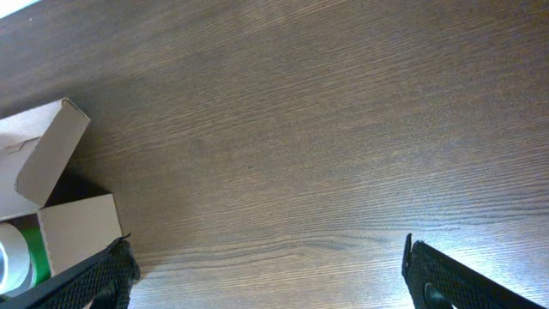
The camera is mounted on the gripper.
**Question:** Tell me if the whitish tape roll seen at <15, 245> is further right than the fingers. (Y/N)
**Answer:** N.

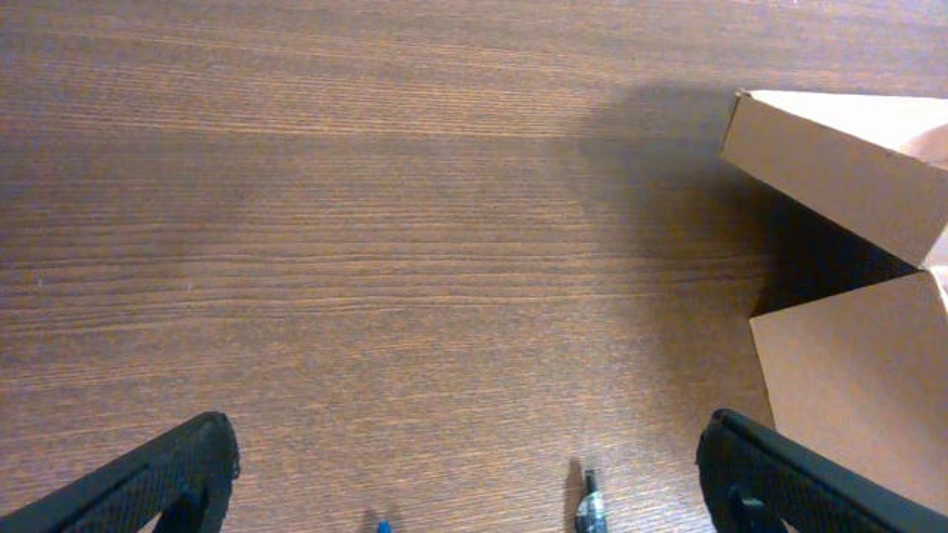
**Question:** Tell me if the box seen at <848, 150> is further right than the fingers. (Y/N)
**Answer:** Y.

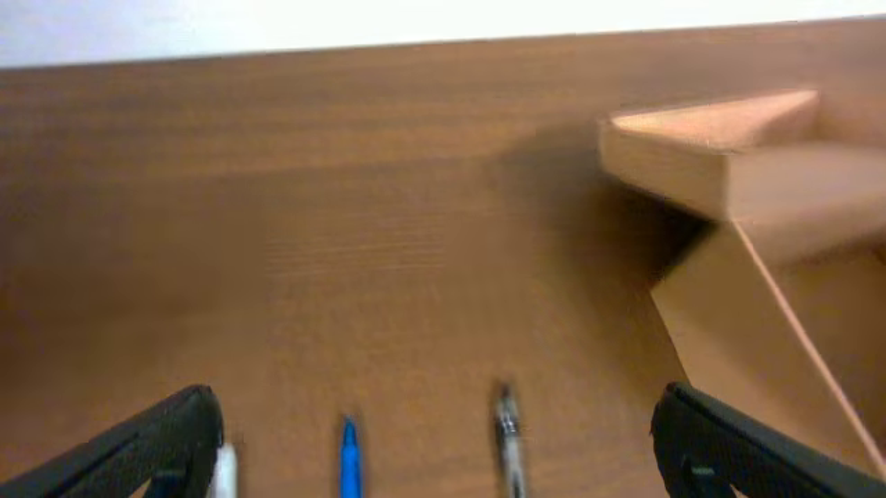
**Question:** Tell me if the grey pen seen at <505, 408> is further right than the fingers. (Y/N)
**Answer:** Y.

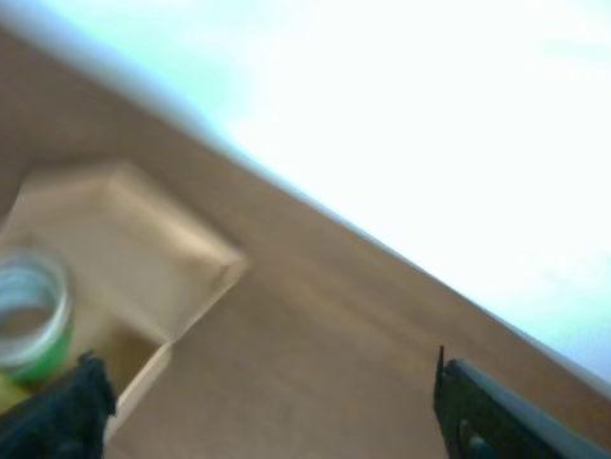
**Question:** Tell me if the box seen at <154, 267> is further right than the fingers. (Y/N)
**Answer:** N.

